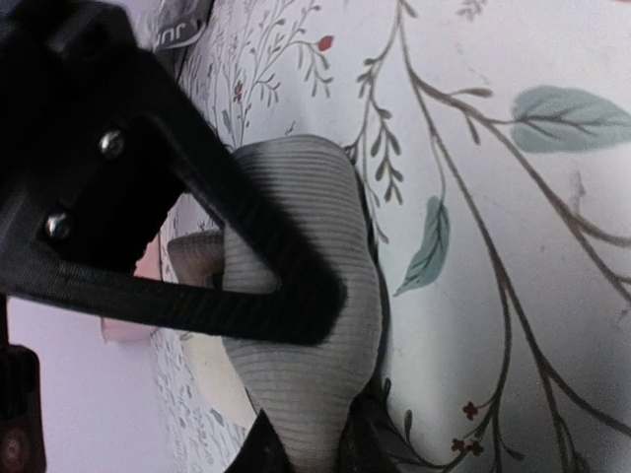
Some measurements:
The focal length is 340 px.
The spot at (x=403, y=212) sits 9 centimetres from the camera.
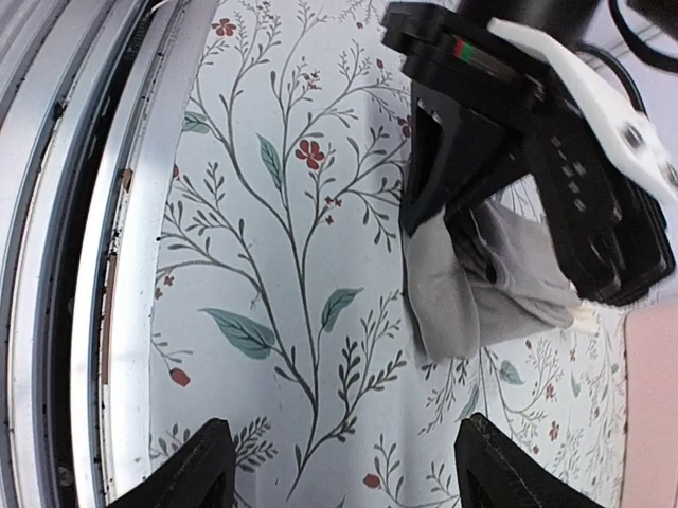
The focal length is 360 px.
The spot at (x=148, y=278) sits 13 centimetres from the camera.
